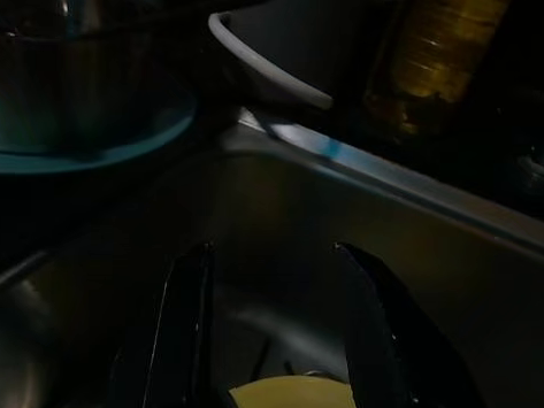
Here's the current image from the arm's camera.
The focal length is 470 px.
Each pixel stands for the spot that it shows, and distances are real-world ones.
The segment joining pixel (513, 171) and pixel (388, 72) has a length of 13.4cm.
The vector from pixel (489, 201) to pixel (58, 143) has a length of 30.8cm.
The camera sees pixel (539, 184) at a depth of 38.7cm.
The camera sees pixel (513, 171) at a depth of 39.7cm.
Pixel (388, 72) sits 42.3cm from the camera.
Pixel (312, 358) sits 45.6cm from the camera.
Looking through the camera, pixel (58, 143) is about 25.1cm away.
